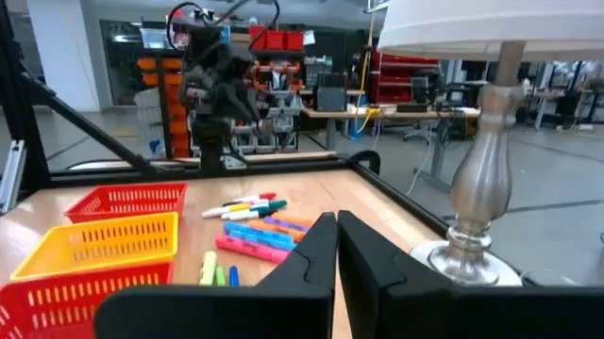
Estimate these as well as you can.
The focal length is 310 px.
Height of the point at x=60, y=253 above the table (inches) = 1
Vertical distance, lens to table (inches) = 10
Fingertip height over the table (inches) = 8
